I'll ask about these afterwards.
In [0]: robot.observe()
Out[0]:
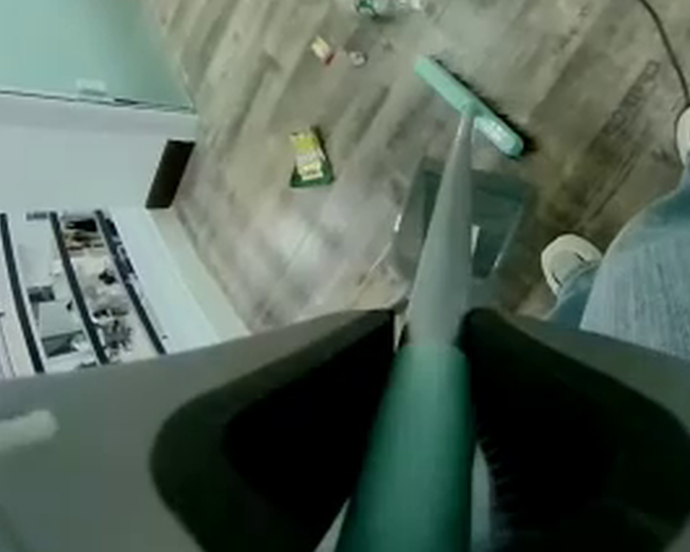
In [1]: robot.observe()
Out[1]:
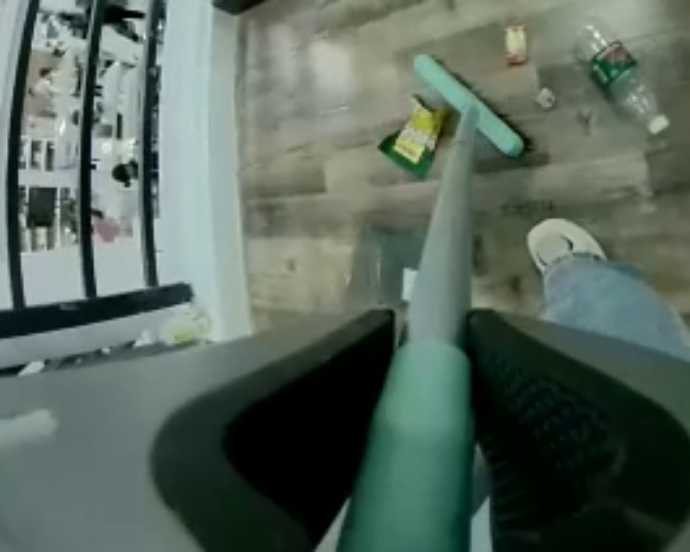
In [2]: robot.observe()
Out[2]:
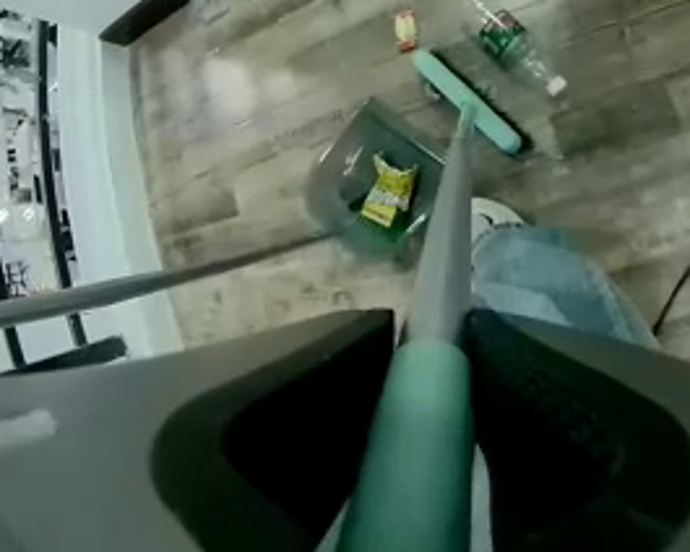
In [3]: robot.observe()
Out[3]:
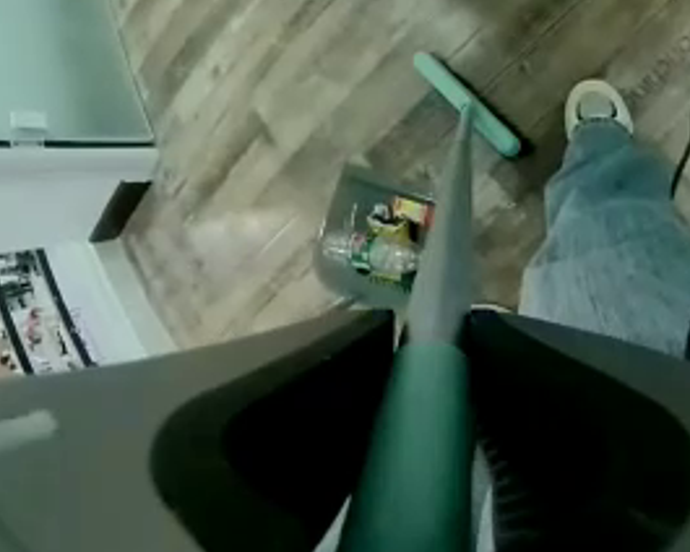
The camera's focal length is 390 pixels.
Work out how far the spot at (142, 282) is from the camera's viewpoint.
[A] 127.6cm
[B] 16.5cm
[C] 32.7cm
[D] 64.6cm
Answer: [A] 127.6cm
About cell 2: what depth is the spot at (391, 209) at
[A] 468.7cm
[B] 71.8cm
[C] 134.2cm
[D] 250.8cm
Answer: [B] 71.8cm
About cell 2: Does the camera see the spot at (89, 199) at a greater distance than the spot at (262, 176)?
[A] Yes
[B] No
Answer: [A] Yes
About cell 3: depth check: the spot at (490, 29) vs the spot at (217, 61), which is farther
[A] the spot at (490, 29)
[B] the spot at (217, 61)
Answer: [B] the spot at (217, 61)
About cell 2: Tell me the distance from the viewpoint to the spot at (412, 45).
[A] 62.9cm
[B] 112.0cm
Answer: [A] 62.9cm
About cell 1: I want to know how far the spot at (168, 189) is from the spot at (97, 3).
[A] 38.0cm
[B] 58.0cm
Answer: [B] 58.0cm
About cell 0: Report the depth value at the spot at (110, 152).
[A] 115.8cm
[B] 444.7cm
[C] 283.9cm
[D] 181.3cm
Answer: [A] 115.8cm
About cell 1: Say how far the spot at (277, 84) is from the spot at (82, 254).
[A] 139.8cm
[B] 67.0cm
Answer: [B] 67.0cm
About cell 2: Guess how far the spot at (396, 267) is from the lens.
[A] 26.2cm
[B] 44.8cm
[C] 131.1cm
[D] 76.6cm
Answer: [D] 76.6cm
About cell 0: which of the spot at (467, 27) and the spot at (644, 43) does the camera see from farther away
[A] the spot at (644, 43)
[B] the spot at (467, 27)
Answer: [B] the spot at (467, 27)
